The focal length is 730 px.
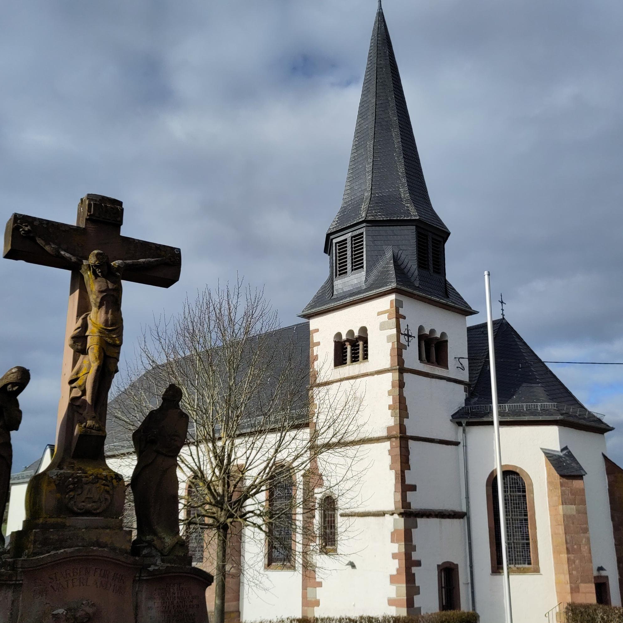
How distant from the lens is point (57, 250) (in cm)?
732

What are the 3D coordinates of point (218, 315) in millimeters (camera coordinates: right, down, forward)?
(-2560, 111, 20069)

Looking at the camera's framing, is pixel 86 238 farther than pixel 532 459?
No

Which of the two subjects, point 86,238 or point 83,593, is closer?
point 83,593

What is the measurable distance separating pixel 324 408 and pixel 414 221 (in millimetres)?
7192

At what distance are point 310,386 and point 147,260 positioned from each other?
17.1 metres

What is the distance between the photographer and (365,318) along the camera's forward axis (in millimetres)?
24264

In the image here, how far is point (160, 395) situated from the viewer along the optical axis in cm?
1955

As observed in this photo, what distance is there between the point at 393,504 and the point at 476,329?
9122 millimetres

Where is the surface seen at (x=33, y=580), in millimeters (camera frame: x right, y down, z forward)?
(-2201, 2132, 5839)

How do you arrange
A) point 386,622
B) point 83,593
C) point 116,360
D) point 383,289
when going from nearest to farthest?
1. point 83,593
2. point 116,360
3. point 386,622
4. point 383,289

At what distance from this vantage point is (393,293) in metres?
23.4

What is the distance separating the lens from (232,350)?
1935 cm

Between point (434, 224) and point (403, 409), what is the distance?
23.6ft

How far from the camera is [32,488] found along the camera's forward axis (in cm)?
649

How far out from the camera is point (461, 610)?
21498mm

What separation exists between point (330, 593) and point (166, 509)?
16.9m

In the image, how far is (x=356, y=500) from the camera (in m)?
22.3

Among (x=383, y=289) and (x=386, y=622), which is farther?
(x=383, y=289)

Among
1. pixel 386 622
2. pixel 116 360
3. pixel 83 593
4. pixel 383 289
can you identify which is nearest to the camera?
pixel 83 593

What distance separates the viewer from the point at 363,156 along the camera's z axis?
28.0m

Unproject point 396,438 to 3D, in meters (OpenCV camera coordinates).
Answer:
(2.55, 3.78, 21.83)

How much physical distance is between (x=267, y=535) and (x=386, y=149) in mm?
15673
